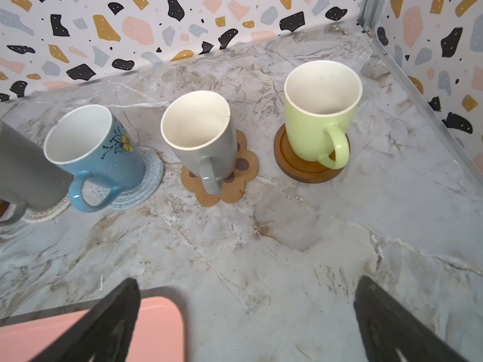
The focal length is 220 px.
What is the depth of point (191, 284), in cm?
26.8
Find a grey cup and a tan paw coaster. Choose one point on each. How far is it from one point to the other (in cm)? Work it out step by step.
Grey cup: pixel (196, 125), depth: about 29.6 cm
Tan paw coaster: pixel (246, 167), depth: about 33.0 cm
Offset across the image: about 8.5 cm
Depth offset = 33.0 - 29.6 = 3.4 cm
Distance = sqrt(offset across the image^2 + depth offset^2) = sqrt(8.5^2 + 3.4^2) = 9.2 cm
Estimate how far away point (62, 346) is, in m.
0.060
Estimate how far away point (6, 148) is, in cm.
27.0
